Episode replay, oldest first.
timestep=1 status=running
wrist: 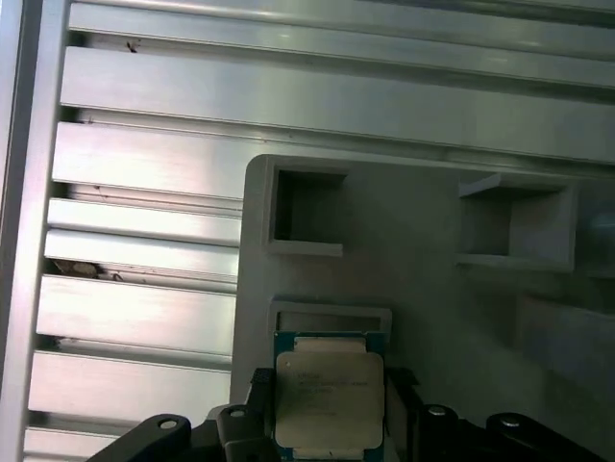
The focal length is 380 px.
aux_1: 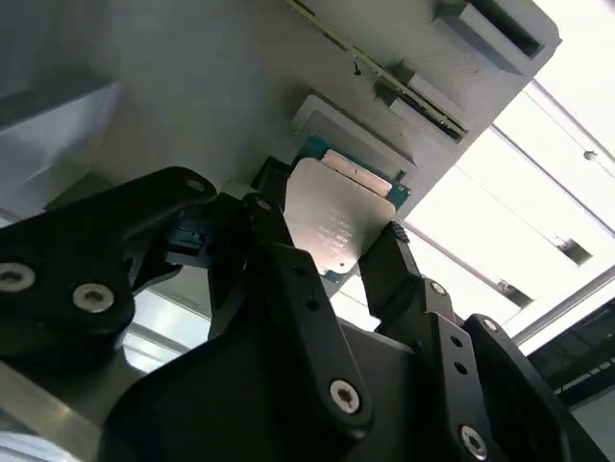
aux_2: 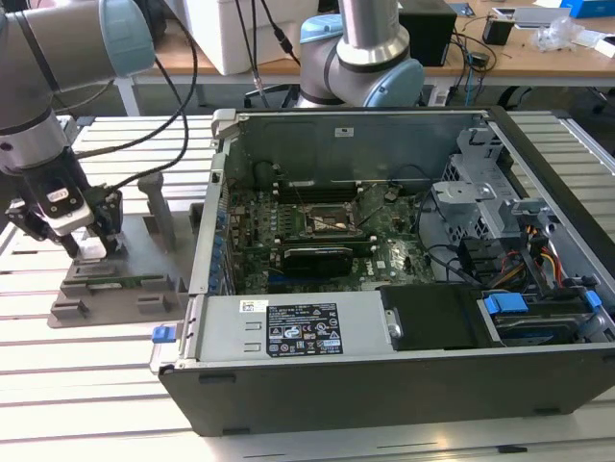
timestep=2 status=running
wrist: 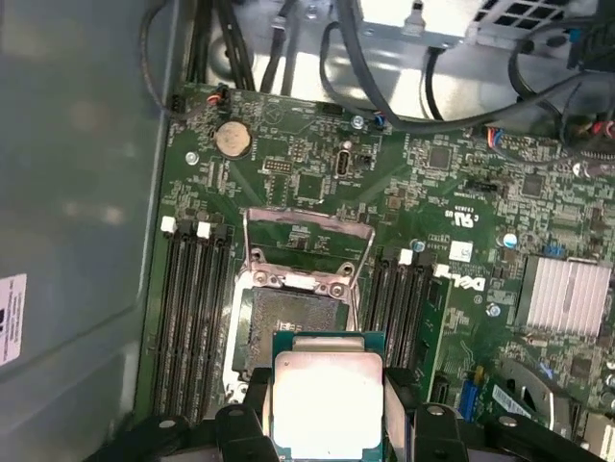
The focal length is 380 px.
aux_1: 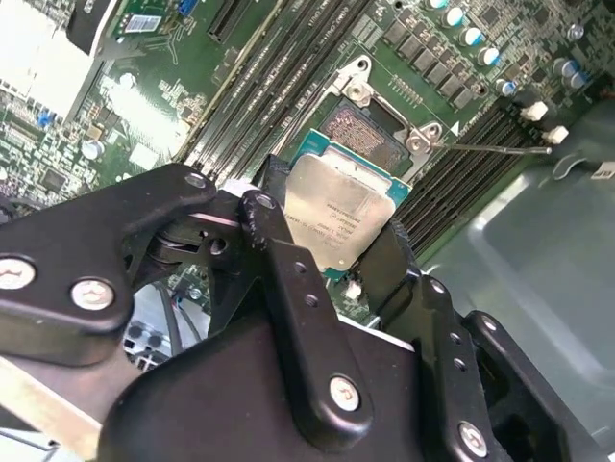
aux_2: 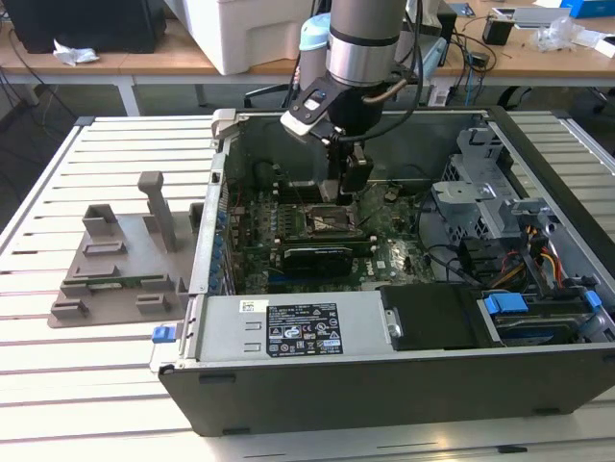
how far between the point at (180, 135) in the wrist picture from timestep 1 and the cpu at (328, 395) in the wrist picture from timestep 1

Between the point at (180, 135) in the wrist picture from timestep 1 and the cpu at (328, 395) in the wrist picture from timestep 1, the distance is 14.5 centimetres.

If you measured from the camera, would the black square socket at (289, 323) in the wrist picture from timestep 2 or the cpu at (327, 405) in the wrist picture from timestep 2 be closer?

Of the cpu at (327, 405) in the wrist picture from timestep 2 and the black square socket at (289, 323) in the wrist picture from timestep 2, the one nearer the lens is the cpu.

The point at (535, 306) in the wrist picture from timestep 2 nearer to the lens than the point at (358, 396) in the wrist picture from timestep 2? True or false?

false

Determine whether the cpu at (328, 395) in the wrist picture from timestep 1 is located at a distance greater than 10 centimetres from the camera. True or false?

true

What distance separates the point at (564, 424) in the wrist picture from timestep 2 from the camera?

The camera depth at the point at (564, 424) in the wrist picture from timestep 2 is 16.8 centimetres.

